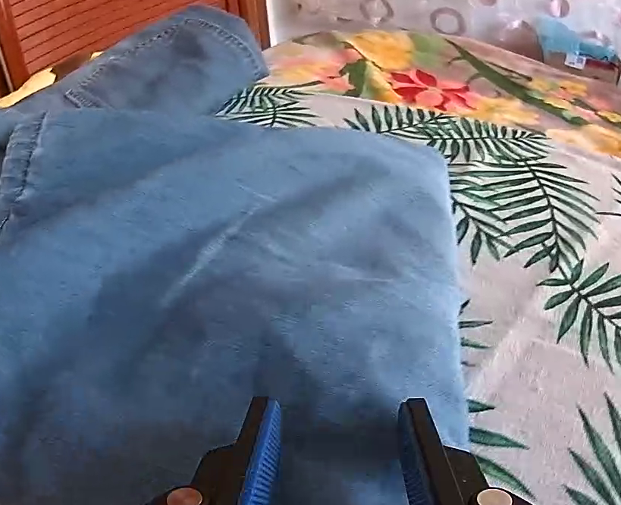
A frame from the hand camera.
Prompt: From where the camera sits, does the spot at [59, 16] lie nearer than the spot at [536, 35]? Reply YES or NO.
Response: YES

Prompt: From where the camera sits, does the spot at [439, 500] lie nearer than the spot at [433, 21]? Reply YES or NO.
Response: YES

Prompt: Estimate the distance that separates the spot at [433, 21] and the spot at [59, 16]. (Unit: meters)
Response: 1.58

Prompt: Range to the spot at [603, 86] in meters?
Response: 1.15

